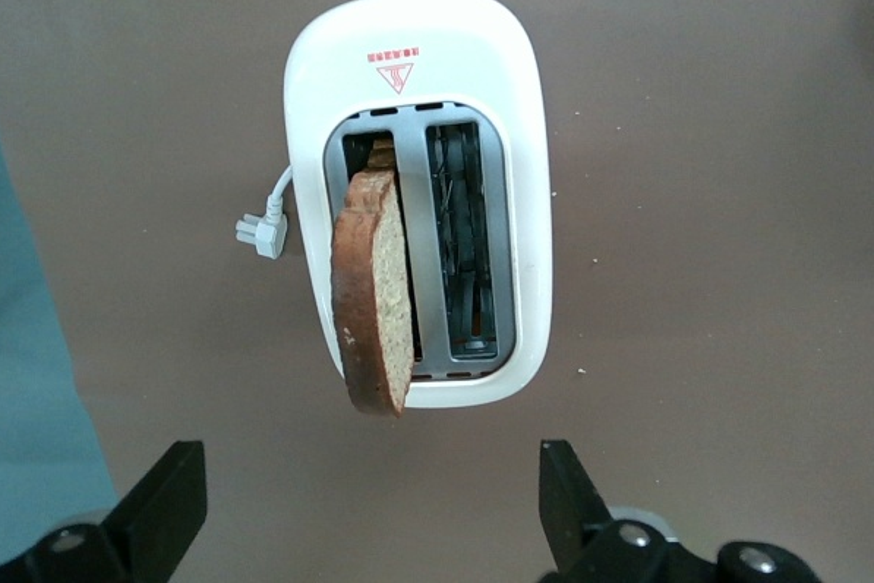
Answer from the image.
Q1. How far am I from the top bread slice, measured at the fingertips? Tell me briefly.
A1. roughly 7.1 cm

